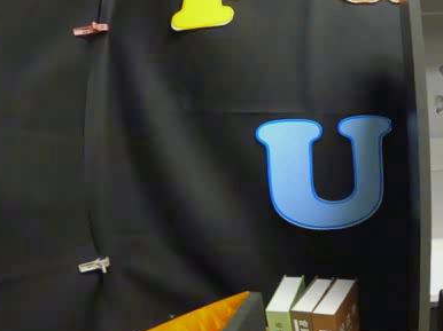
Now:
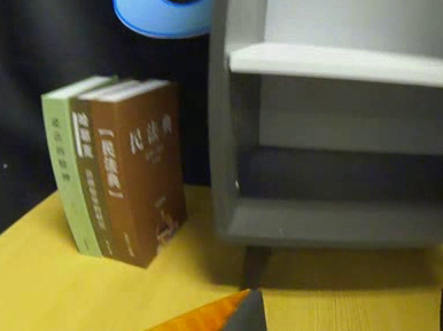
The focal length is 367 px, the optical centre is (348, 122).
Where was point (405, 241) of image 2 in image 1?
out of view
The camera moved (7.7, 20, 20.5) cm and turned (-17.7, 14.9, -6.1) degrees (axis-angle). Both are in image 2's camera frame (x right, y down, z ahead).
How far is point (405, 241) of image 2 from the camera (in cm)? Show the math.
Same point in image 1: out of view, so can't triangulate
Estimated depth: about 37.4 cm
